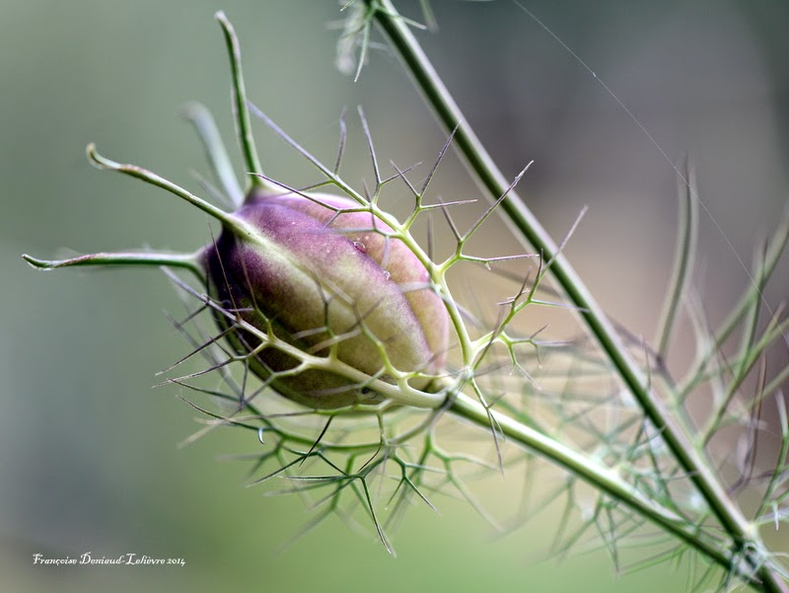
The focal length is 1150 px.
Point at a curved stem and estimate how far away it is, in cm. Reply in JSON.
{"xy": [592, 474], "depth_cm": 11.5}
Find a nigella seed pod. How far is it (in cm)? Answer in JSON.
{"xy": [306, 282], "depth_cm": 10.1}
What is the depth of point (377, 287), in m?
0.102
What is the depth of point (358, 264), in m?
0.102
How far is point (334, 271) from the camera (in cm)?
10.2
